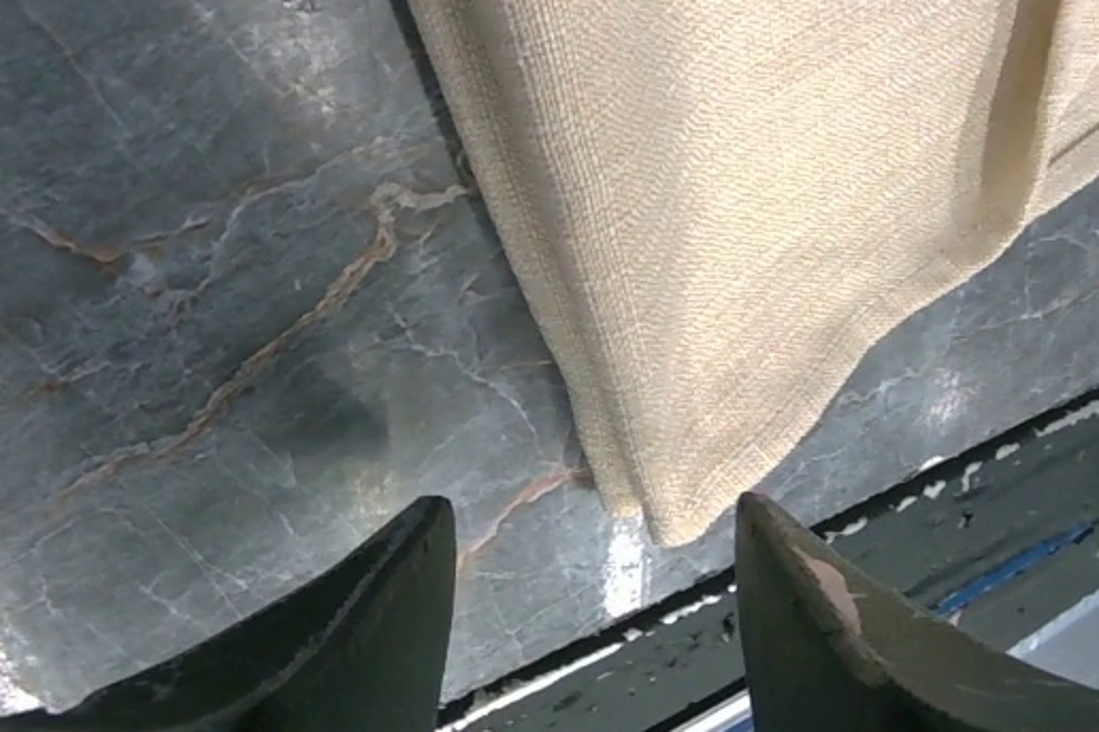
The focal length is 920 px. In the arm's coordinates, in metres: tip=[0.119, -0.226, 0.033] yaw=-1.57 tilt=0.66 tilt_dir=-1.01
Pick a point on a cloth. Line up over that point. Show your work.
Cloth: pixel (784, 81)
Spot straight below the gripper: (509, 440)
Error right in the picture ≈ 0.054 m
Error up in the picture ≈ 0.058 m
Picture right, in the arm's axes = (cos(yaw), sin(yaw)) = (cos(-1.57), sin(-1.57)) = (0.001, -1.000)
Picture up, in the arm's axes = (-sin(yaw), cos(yaw)) = (1.000, 0.001)
Move = error right × picture right + error up × picture up = 0.054 × (0.001, -1.000) + 0.058 × (1.000, 0.001) = (0.058, -0.054) m
Goal = tip + move = (0.119, -0.226) + (0.058, -0.054) = (0.177, -0.280) m
Distance to move = √(0.058² + (-0.054)²) = 0.079 m
Already lined up (within 0.02 m)? 0.079 ≥ 0.02, so no
